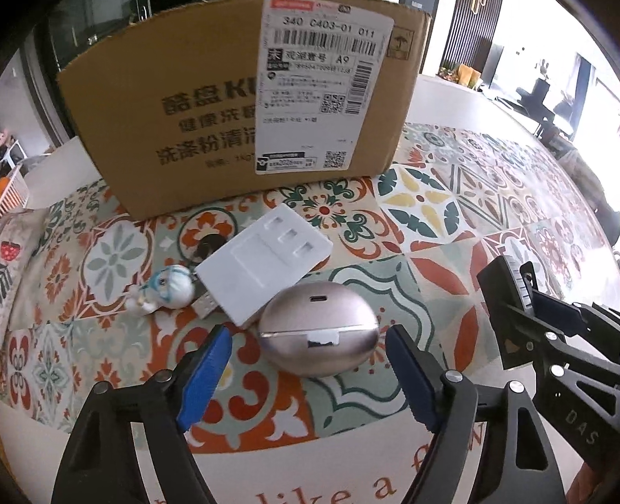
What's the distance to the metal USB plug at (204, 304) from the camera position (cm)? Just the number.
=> 12.8
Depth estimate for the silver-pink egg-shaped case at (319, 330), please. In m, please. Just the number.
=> 0.109
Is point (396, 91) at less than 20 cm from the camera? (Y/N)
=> Y
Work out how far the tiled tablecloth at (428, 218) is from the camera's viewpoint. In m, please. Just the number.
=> 0.189
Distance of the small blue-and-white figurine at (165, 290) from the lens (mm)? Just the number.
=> 121
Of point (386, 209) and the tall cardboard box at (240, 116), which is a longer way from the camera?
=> point (386, 209)
